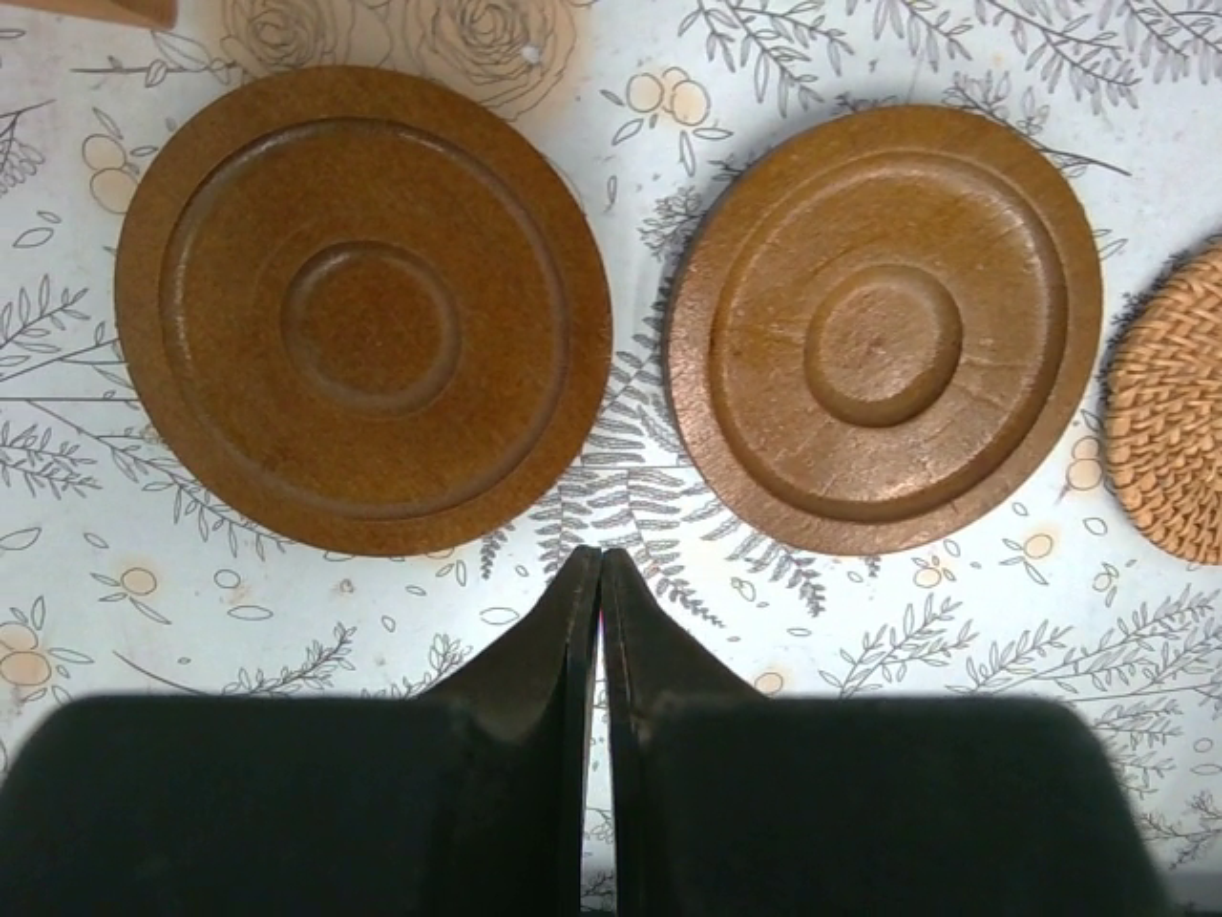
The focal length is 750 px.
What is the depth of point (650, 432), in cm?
19.2
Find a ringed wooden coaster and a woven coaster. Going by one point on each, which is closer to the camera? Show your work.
Ringed wooden coaster: pixel (363, 300), depth ~ 16.8 cm
Woven coaster: pixel (1165, 409), depth ~ 19.7 cm
Comparison: 16.8 < 19.7
Answer: ringed wooden coaster
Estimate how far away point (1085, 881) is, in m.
0.029
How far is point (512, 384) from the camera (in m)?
0.174
